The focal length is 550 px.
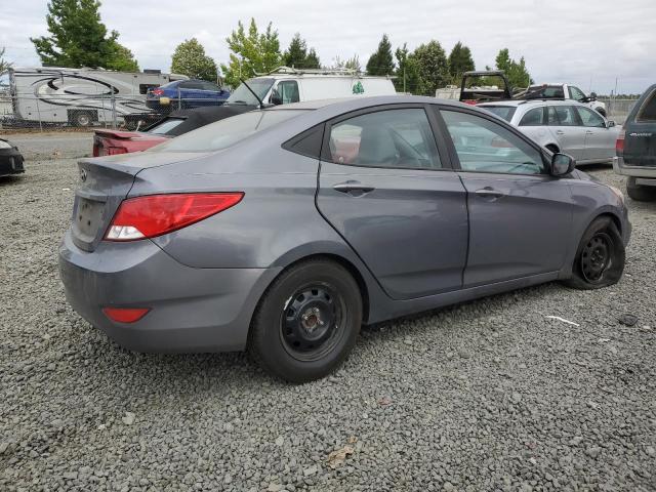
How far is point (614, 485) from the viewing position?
2.23m

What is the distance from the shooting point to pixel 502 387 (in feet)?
9.72

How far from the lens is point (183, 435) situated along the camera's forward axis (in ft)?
8.50

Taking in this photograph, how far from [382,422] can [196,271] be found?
116 cm

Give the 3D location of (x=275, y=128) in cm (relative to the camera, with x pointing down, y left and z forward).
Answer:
(-65, 29, 303)

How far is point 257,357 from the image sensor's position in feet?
9.27

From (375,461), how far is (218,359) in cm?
131

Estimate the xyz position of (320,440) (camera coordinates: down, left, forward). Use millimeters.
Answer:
(906, 36, 2545)

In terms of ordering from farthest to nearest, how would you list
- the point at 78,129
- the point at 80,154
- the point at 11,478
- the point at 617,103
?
1. the point at 617,103
2. the point at 78,129
3. the point at 80,154
4. the point at 11,478

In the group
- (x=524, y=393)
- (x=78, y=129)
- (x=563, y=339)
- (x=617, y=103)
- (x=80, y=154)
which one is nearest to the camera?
(x=524, y=393)

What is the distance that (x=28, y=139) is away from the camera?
1986cm

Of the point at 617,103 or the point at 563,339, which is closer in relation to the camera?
the point at 563,339

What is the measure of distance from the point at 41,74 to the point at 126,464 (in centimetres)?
2633

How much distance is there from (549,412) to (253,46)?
3796 centimetres

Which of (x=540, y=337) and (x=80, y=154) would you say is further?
(x=80, y=154)

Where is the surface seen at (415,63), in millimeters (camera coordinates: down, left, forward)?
(-16523, -7914, 49281)

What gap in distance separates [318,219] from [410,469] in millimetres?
1283

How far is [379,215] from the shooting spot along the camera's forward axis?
3092 mm

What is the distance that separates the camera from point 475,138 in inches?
149

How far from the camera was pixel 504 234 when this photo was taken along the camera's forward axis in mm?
3715

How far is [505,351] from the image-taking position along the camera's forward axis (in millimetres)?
3395

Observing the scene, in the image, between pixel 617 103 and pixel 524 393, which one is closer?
pixel 524 393

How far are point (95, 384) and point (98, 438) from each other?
532 mm
